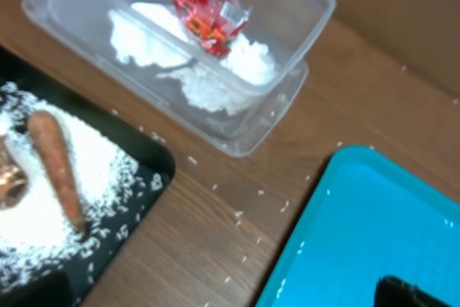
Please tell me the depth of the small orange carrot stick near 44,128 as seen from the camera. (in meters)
0.285 meters.
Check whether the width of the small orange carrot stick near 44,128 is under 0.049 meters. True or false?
True.
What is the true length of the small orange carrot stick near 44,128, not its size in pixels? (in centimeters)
11.4 centimeters.
